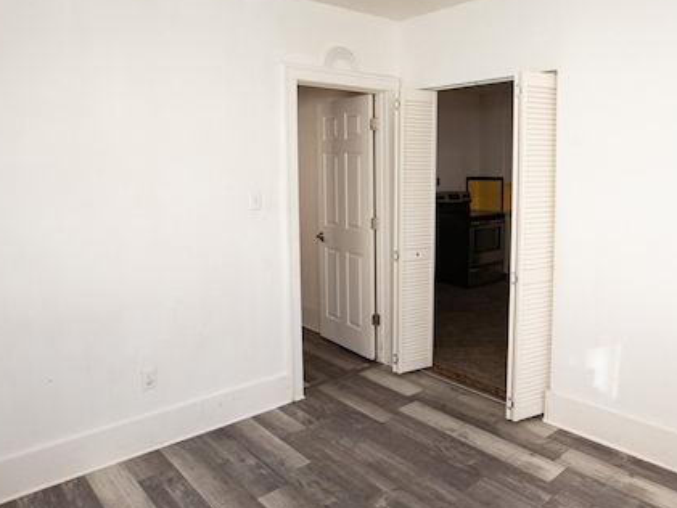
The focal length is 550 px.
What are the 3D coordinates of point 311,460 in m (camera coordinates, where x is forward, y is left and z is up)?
(2.91, 0.13, -1.06)

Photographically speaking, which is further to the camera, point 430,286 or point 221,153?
point 430,286

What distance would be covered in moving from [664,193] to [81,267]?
288cm

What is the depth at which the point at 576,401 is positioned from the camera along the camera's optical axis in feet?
9.99

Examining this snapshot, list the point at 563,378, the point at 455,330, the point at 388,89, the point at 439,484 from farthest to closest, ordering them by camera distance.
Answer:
the point at 455,330 → the point at 388,89 → the point at 563,378 → the point at 439,484

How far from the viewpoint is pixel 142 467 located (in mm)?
2945

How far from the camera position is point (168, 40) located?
2982mm

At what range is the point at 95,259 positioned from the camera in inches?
113

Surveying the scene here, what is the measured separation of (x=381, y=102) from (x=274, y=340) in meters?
1.81

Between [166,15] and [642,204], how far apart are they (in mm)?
2638

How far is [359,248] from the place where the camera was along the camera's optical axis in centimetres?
426

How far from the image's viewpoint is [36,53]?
8.64ft

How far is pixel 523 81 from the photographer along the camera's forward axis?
2.95m

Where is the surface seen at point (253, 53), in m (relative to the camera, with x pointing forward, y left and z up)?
(3.28, 0.49, 1.17)

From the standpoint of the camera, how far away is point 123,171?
2.92 m

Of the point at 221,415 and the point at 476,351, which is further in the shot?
the point at 476,351

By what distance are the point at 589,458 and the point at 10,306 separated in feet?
9.52

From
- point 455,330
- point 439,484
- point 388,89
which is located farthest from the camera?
point 455,330

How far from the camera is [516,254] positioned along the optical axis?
10.1ft

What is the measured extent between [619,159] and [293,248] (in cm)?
196

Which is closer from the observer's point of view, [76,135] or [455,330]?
[76,135]

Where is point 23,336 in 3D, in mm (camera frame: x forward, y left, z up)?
(2726, 1447, -381)

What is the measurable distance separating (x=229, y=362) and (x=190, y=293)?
497 mm
